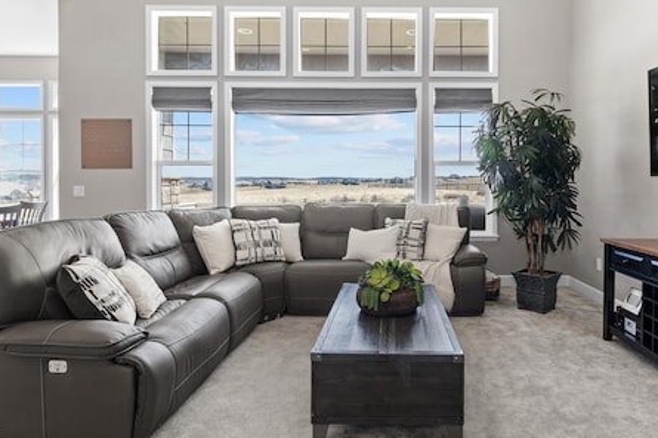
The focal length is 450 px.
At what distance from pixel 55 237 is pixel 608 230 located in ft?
14.4

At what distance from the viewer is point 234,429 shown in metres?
2.31

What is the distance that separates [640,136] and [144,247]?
406 centimetres

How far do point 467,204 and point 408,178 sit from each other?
2.46 feet

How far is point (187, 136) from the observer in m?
5.45

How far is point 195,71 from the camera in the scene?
5.27 m

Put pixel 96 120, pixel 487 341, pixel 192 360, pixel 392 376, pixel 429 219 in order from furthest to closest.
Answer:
1. pixel 96 120
2. pixel 429 219
3. pixel 487 341
4. pixel 192 360
5. pixel 392 376

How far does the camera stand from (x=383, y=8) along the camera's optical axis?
4.94 meters

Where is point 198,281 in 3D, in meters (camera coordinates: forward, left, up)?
(3.69, 0.98, -0.47)

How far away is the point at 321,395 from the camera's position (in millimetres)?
2101

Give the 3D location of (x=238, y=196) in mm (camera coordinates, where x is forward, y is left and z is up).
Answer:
(5528, 1034, 289)

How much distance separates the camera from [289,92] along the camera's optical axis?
17.0 ft

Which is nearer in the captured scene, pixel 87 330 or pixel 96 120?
pixel 87 330

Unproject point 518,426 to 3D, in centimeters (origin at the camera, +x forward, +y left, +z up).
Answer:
(218, -92, -100)

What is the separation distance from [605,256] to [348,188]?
2.90 metres

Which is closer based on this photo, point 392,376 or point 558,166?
point 392,376

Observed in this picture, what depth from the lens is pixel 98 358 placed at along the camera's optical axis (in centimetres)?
211

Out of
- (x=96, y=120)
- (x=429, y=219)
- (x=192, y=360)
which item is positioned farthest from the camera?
(x=96, y=120)

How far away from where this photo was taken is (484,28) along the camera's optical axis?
4947mm

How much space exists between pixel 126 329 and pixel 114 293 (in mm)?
375

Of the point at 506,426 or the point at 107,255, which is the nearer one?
the point at 506,426

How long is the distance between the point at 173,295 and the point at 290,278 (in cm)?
110

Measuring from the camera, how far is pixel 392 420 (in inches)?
81.6
